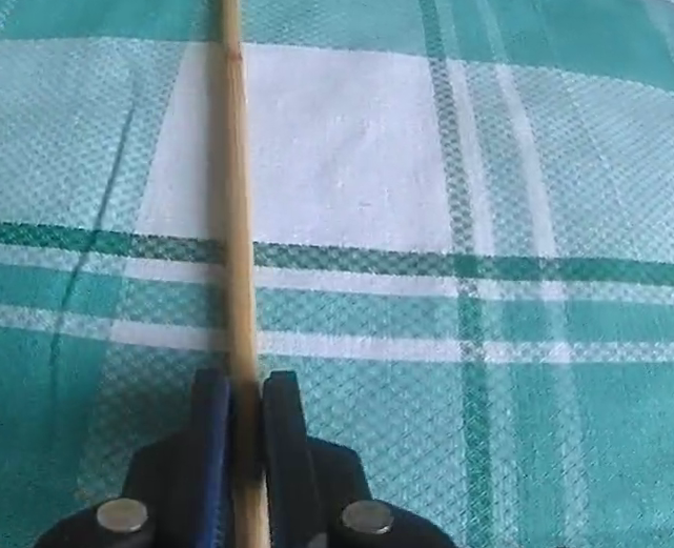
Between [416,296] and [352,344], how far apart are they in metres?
0.02

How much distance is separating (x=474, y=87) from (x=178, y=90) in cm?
9.1

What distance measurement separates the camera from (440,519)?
0.12 m

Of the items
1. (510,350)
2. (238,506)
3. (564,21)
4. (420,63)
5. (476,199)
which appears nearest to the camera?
(238,506)

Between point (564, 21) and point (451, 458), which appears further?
point (564, 21)

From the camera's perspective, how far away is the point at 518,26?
0.21 metres

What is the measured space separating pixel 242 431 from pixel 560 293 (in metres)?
0.08

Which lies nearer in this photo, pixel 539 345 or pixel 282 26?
pixel 539 345

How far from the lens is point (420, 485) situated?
0.411ft

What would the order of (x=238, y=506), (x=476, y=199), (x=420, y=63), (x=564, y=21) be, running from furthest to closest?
(x=564, y=21), (x=420, y=63), (x=476, y=199), (x=238, y=506)

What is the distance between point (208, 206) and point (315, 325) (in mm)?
41

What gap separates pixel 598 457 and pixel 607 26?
0.554 ft

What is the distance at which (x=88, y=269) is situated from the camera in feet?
0.47

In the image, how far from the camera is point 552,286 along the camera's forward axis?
0.15m

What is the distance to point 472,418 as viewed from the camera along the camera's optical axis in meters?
0.14

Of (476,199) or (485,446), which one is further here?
(476,199)

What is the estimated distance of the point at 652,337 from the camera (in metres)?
0.15

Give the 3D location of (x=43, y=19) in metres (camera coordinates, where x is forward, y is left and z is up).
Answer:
(0.191, 0.098, 0.086)

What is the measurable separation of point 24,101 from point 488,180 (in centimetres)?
13.6

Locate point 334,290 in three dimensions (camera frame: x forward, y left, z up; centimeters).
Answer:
(14.8, 0.0, -0.4)

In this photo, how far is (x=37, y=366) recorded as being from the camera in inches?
5.01

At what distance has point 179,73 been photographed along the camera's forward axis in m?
0.18

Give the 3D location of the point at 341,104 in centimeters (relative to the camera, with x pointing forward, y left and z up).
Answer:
(18.1, -0.2, 4.8)
